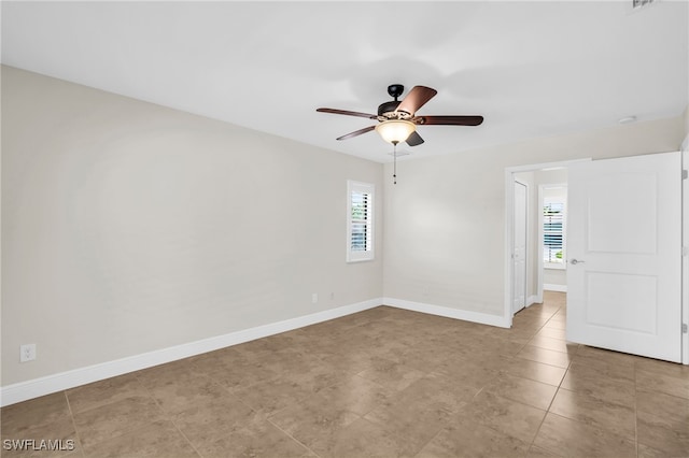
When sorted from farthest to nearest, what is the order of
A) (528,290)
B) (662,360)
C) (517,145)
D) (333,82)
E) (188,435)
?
(528,290), (517,145), (662,360), (333,82), (188,435)

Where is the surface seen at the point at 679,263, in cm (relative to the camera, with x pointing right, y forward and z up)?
(343, 334, -36)

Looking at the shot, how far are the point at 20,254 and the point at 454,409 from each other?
140 inches

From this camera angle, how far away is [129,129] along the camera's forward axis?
309cm

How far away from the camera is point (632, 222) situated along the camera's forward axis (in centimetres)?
358

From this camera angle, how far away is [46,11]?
6.23 feet

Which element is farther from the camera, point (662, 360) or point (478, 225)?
point (478, 225)

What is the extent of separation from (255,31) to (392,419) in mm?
2785

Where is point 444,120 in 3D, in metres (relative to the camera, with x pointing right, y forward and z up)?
(0.82, 2.71, 0.89)

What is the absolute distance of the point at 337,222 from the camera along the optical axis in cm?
516

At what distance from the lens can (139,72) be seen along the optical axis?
263 cm

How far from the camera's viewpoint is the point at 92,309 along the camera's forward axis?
2.88 m

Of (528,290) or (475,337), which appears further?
(528,290)

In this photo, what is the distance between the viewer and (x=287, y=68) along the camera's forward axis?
2.54m

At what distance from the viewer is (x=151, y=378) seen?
2.95m

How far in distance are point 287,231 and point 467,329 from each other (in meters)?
2.82

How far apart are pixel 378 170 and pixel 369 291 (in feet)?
7.18

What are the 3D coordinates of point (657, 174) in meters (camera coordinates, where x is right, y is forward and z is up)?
(3.31, 3.46, 0.58)

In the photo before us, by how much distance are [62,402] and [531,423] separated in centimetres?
350

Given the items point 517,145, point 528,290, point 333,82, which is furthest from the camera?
point 528,290

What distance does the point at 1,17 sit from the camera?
6.40ft

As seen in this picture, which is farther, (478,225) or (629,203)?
(478,225)

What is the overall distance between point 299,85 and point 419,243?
138 inches
